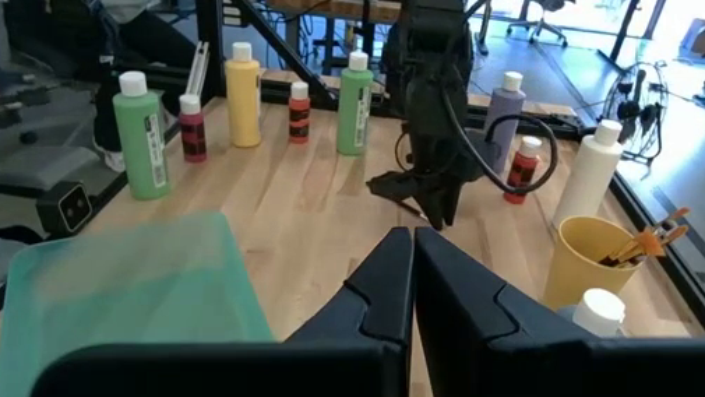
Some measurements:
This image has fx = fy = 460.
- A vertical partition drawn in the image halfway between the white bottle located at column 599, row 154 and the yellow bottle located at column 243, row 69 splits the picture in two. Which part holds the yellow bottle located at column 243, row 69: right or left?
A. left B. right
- A. left
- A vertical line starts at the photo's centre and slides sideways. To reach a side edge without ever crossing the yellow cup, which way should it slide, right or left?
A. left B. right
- A. left
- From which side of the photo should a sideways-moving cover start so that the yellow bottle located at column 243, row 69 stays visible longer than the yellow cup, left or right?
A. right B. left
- A. right
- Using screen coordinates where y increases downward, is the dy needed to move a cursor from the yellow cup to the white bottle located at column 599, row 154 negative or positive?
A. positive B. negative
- B. negative
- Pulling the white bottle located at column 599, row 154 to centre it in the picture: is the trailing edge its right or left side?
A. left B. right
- B. right
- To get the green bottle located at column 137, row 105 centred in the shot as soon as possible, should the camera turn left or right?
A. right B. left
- B. left
